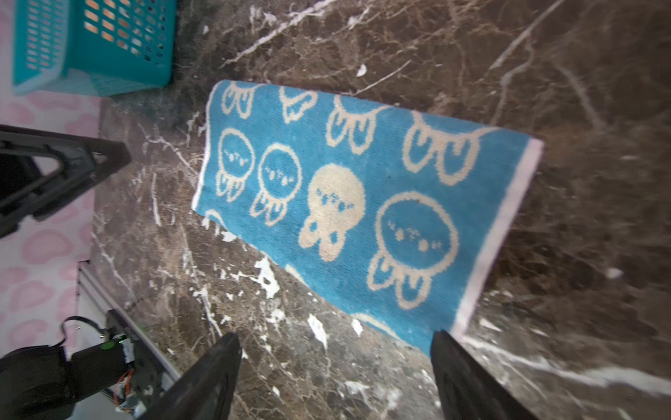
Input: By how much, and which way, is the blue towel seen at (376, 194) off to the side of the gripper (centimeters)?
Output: Should be 3.0 cm right.
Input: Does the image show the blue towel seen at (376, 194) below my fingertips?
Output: No.
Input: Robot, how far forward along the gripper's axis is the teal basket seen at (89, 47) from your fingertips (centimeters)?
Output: About 22.3 cm along the axis.
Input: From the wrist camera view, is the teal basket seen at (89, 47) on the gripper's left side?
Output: yes
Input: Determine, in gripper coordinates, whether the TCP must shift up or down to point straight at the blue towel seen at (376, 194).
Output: Go up.
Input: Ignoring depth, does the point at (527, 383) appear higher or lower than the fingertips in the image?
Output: The point at (527, 383) is lower in the image.
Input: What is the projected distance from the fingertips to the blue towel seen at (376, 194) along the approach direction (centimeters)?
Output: Estimated 8.6 cm.
